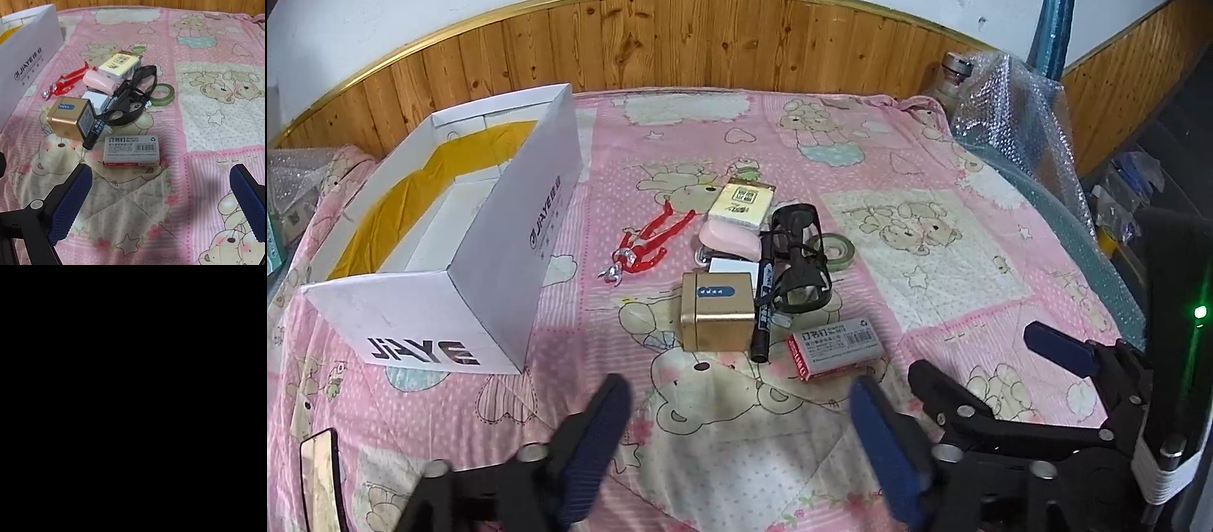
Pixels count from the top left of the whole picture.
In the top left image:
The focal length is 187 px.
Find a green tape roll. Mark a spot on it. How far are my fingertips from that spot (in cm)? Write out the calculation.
Where the fingertips would meet: pixel (160, 165), depth ≈ 12.9 cm
Green tape roll: pixel (162, 94), depth ≈ 31.6 cm
Forward = object depth - fingertip depth = 31.6 - 12.9 = 18.7 cm
Right of the fingertips ≈ 0.5 cm
Down from the fingertips ≈ -7.0 cm
Straight-line distance = sqrt(forward^2 + right^2 + down^2) = sqrt(18.7^2 + 0.5^2 + (-7.0)^2) = 20.0 cm
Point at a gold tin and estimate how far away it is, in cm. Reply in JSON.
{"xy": [69, 118], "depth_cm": 21.7}
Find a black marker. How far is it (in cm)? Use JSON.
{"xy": [99, 125], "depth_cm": 25.4}
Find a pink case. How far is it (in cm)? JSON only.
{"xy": [98, 82], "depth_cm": 29.1}
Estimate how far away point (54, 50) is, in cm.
40.3
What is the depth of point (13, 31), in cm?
39.4
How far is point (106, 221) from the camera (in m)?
0.18
